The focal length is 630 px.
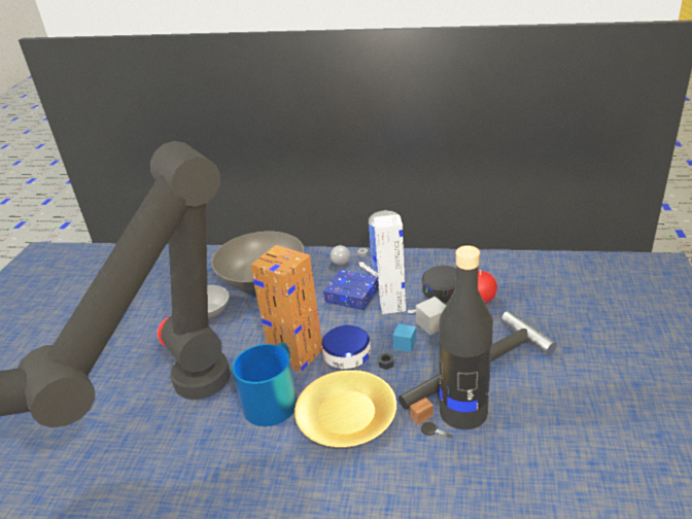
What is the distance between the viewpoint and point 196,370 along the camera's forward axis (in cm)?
102.9

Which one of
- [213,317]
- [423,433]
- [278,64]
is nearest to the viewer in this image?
[423,433]

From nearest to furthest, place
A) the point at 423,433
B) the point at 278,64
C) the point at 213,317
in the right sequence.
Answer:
the point at 423,433, the point at 213,317, the point at 278,64

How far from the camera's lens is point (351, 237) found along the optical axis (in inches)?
65.88

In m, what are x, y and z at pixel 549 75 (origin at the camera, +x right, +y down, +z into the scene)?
(0.447, -0.404, 1.352)

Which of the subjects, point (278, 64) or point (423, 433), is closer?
point (423, 433)

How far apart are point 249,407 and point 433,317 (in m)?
0.358

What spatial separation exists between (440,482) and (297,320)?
342 mm

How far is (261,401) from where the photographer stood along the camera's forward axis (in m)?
0.966

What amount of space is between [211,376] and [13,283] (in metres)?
0.629

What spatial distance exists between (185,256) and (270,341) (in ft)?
0.765

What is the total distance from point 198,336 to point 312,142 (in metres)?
0.688

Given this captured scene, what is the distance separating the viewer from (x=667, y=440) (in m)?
0.898

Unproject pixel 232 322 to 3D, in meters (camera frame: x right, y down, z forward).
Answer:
(-0.219, 0.123, 1.226)

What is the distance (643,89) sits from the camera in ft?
4.374

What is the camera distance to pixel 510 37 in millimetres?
1323

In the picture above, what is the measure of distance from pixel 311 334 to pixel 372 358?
116mm

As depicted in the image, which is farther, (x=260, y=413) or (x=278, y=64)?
(x=278, y=64)

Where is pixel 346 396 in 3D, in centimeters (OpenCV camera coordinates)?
(0.1, 22.5, 102.8)

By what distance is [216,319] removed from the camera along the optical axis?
1.239 meters

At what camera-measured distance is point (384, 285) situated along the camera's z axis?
46.02 inches

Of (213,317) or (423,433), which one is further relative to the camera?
(213,317)

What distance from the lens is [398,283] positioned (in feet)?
3.835
